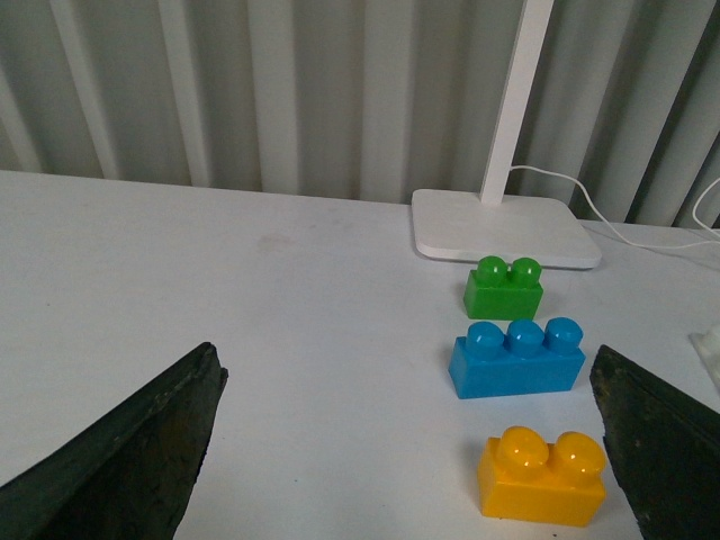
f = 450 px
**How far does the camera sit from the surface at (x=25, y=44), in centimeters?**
64.4

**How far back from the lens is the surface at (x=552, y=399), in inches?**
14.2

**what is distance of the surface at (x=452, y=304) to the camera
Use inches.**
18.3

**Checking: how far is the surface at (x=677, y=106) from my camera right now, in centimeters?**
60.3

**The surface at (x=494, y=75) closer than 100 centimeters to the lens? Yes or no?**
yes

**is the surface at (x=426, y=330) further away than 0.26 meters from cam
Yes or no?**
yes

